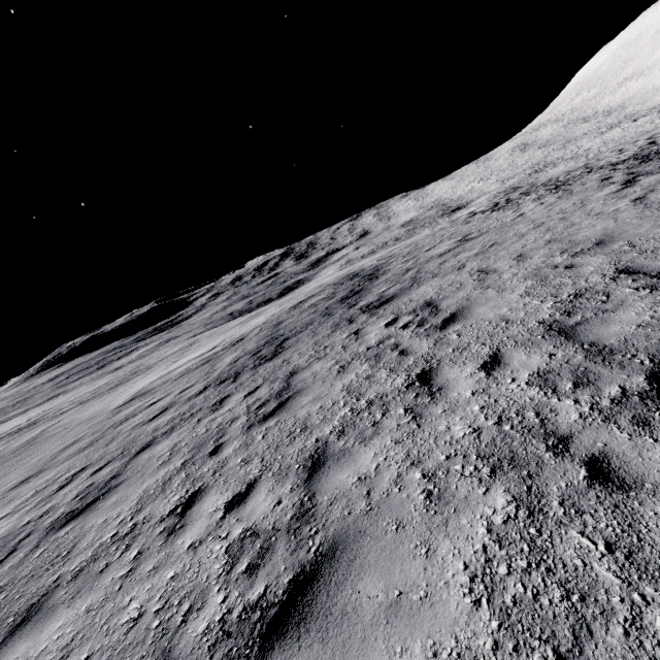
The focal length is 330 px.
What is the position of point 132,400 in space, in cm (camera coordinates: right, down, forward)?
(-858, 307, 1434)

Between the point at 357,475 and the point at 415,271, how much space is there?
11412mm

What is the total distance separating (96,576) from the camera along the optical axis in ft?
14.2

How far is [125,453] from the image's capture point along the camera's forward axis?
8438 millimetres

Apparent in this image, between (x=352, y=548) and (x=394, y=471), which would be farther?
(x=394, y=471)

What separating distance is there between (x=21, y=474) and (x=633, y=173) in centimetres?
2539

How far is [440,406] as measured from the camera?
4.51 m

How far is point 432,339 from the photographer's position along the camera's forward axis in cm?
668

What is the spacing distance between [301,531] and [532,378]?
132 inches

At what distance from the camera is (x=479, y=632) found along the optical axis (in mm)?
2145

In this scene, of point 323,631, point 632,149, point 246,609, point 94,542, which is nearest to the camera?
point 323,631

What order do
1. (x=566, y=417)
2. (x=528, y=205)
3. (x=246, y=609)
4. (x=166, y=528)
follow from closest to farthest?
(x=246, y=609)
(x=566, y=417)
(x=166, y=528)
(x=528, y=205)

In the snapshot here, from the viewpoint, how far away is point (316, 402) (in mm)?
6305

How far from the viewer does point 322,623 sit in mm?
2602

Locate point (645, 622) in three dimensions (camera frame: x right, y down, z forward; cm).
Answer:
(179, 166, 188)

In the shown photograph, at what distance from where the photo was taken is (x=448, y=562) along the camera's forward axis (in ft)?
8.59

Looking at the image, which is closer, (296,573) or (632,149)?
(296,573)

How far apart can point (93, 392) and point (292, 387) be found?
22.0m

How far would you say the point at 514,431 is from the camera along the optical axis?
3557 mm

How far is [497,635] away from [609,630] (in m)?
0.62

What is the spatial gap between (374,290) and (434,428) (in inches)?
406

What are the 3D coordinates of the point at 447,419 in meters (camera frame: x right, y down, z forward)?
(1.50, 1.14, 4.22)

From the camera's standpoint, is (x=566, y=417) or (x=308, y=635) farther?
(x=566, y=417)
